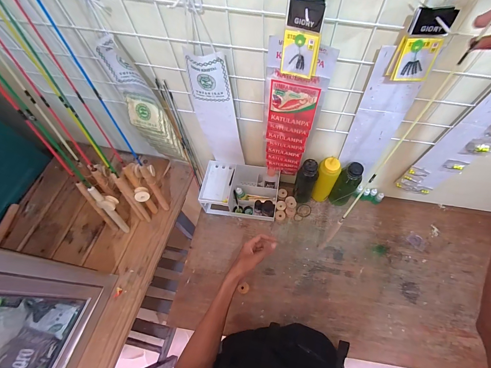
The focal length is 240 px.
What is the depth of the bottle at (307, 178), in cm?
73.9
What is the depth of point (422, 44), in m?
0.35
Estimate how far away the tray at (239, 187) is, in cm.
77.2
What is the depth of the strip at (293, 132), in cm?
60.2
